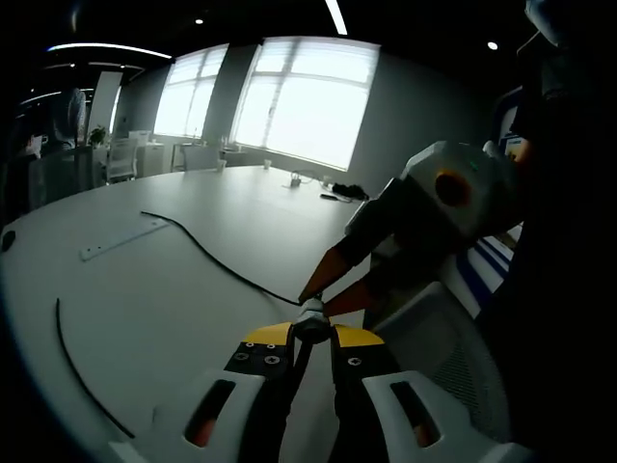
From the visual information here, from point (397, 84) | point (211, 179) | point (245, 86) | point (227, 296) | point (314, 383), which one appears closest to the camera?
point (314, 383)

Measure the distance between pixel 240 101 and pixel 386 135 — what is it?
2134 millimetres

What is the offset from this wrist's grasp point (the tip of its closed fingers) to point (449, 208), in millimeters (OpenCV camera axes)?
(98, -76, 9)

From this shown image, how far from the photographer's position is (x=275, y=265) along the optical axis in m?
0.479

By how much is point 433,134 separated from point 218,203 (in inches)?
88.58

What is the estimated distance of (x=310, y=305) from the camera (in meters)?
0.133

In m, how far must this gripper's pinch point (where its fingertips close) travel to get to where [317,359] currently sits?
0.206

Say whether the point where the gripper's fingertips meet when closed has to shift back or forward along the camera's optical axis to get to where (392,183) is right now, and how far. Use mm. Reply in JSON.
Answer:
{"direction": "forward", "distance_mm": 54}

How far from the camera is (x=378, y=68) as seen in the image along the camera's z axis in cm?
173.9

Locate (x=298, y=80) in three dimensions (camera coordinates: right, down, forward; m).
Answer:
(-0.179, -2.027, 2.155)

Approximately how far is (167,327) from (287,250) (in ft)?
1.256

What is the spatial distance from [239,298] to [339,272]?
0.868 feet

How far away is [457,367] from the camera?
0.160 meters

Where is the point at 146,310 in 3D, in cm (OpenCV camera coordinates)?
(-27.6, 12.8, 23.7)

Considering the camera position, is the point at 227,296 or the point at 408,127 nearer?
the point at 227,296

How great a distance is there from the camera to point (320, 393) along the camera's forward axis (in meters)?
0.216

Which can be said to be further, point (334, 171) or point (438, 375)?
point (334, 171)

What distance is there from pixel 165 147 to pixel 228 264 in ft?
11.819

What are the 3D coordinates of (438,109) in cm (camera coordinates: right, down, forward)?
(143.8, -140.7, 167.3)

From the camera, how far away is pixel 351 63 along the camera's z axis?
186.6 cm

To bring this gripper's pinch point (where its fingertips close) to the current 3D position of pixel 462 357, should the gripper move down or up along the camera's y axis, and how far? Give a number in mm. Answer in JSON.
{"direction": "down", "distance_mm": 95}

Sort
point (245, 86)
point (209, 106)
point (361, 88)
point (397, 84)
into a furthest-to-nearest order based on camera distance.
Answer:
1. point (209, 106)
2. point (245, 86)
3. point (361, 88)
4. point (397, 84)

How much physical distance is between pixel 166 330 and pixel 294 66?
306.6 cm

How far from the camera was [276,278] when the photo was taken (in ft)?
1.430

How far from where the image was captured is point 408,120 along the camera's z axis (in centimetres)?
184.8

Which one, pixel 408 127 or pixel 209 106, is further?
pixel 209 106

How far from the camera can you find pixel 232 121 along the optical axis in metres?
2.568
